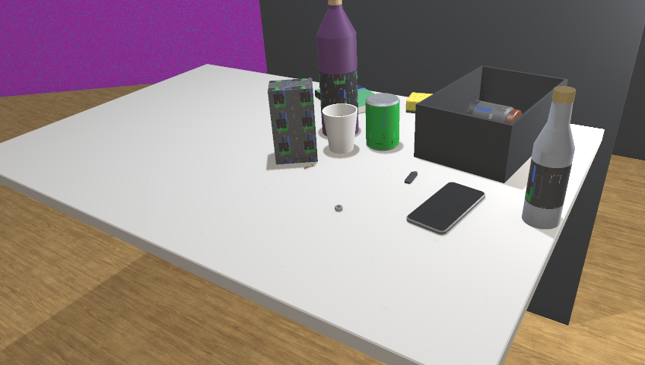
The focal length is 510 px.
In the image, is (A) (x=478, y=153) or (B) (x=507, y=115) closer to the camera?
(A) (x=478, y=153)

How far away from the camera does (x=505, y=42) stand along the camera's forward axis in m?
1.512

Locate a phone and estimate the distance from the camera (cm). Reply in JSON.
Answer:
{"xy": [446, 207], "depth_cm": 89.6}

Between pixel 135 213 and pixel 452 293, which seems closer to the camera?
pixel 452 293

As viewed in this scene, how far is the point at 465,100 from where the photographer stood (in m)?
1.199

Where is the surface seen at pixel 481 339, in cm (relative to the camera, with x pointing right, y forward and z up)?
(20.1, 64.4, -19.9)

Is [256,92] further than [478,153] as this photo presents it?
Yes

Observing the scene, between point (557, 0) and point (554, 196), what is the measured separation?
0.824 metres

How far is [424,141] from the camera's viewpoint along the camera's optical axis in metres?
1.055

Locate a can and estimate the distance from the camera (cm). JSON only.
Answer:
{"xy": [382, 121], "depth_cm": 108.4}

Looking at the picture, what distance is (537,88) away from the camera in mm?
1153

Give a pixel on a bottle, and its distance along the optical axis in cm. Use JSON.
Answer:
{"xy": [551, 164], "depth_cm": 78.1}

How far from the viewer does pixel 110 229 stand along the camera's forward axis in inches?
36.83

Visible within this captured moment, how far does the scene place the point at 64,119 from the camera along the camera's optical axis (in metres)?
1.401

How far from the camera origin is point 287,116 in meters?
1.041

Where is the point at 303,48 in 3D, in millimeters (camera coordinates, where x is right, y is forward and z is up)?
(-71, 1939, 513)

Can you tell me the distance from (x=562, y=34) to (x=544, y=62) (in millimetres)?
91

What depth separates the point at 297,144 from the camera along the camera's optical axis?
107.2 centimetres

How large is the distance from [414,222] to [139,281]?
5.415 ft

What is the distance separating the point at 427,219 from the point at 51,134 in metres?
1.003
